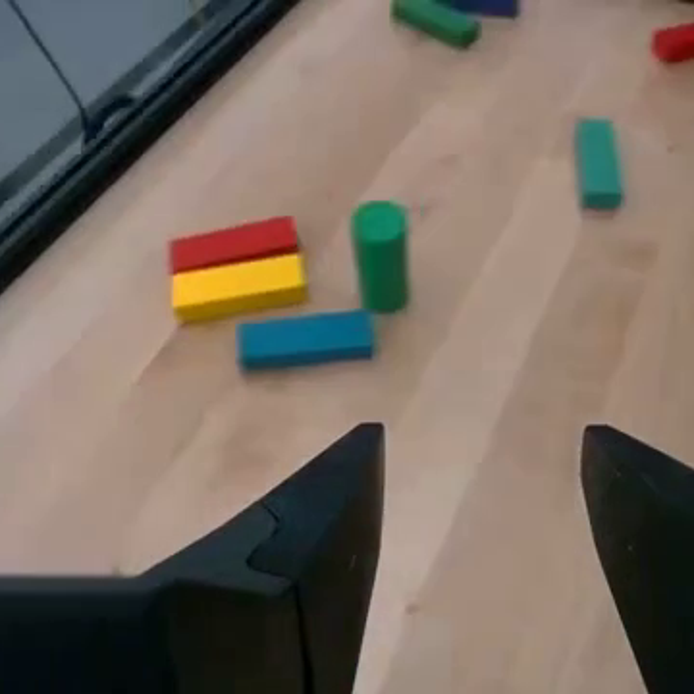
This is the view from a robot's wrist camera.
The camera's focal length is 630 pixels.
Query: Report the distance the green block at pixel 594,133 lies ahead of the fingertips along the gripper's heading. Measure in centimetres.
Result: About 35.5cm, forward only.
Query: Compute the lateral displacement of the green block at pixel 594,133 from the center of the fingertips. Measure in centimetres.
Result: Close to 10.4cm right.
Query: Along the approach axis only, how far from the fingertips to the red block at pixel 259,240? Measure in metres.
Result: It's 0.276m.
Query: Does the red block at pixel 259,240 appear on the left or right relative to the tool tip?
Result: Left, judging by the image.
